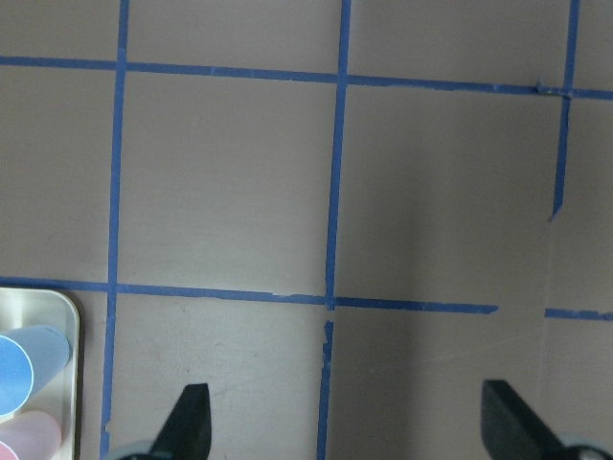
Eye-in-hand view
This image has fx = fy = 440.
Input: I'd like the distance from the camera to the surface at 354,79. [mm]
Output: 481 mm
Input: What's the z-distance of the surface at 343,194 from the camera, in mm?
Output: 482 mm
Input: how far away is the surface at 439,131 from the surface at 451,93
[mm]
Output: 44 mm
Input: Looking at this photo, what's the depth of the surface at 581,86, in mm?
Output: 479 mm
